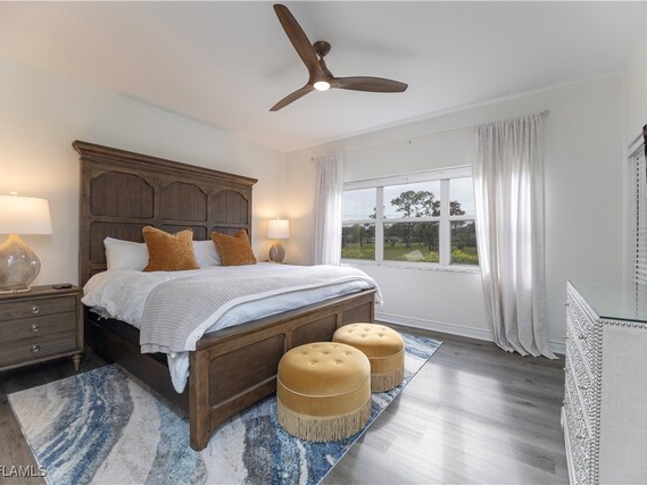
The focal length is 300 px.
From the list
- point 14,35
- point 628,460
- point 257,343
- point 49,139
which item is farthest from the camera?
point 49,139

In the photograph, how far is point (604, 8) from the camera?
186cm

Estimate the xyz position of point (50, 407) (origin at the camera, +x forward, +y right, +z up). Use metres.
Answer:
(2.00, -1.79, -1.08)

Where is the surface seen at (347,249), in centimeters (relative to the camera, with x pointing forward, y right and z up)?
(450, 37, -10)

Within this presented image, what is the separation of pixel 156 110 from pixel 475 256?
4.11 meters

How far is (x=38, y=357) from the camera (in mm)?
2341

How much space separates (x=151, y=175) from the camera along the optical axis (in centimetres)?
339

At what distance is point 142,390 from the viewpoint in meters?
2.20

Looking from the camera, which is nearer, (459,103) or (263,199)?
(459,103)

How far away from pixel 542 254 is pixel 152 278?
3.49m

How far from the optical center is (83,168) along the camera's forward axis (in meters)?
2.92

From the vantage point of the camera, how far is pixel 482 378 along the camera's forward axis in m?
2.38

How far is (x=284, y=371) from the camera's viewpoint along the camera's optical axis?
5.69 ft

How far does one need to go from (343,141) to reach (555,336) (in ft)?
11.4

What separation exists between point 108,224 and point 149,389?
5.93 ft

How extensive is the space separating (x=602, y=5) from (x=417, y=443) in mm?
2932

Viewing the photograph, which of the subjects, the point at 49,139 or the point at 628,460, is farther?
the point at 49,139

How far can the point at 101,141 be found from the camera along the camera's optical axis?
311 cm

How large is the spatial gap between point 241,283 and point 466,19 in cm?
236

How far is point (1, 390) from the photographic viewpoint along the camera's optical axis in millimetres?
2221

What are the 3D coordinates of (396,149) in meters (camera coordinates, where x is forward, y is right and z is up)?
(3.88, 0.97, 1.24)

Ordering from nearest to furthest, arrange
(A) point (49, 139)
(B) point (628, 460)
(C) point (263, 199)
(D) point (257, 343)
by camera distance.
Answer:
(B) point (628, 460) < (D) point (257, 343) < (A) point (49, 139) < (C) point (263, 199)

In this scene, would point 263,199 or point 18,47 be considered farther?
point 263,199
